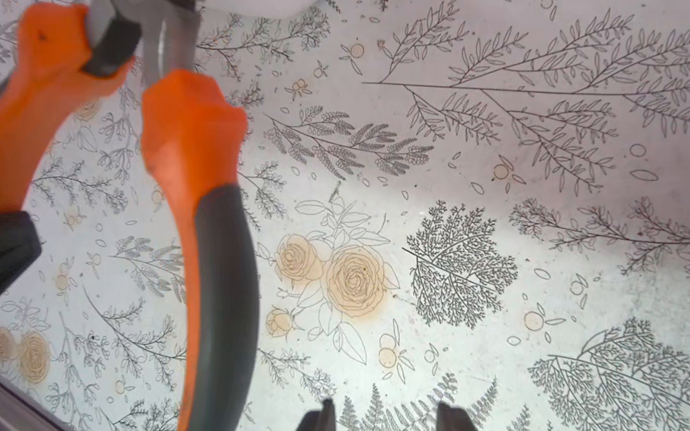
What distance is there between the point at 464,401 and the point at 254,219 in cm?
16.3

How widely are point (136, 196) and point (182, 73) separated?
0.256 m

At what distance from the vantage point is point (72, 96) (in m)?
0.109

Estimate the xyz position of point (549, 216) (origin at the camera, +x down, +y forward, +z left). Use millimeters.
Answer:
(0, 197, -104)

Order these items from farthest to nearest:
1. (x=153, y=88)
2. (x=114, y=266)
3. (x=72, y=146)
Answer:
1. (x=72, y=146)
2. (x=114, y=266)
3. (x=153, y=88)

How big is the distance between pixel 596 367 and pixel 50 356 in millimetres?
395

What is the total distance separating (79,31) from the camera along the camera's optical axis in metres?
0.096

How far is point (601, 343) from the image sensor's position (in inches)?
7.33

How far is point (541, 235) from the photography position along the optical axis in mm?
198

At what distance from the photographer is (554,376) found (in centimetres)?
19.5

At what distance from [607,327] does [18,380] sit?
443mm

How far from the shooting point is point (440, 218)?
0.220 m

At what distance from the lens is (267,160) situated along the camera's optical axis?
0.881 feet

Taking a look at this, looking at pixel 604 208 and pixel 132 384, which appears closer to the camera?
pixel 604 208

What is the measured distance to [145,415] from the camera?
0.308m

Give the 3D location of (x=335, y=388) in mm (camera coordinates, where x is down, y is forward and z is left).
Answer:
(96, 245, 4)

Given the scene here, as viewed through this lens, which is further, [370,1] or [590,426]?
[370,1]

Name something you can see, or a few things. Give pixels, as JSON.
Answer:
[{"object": "held pliers", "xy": [211, 239]}]
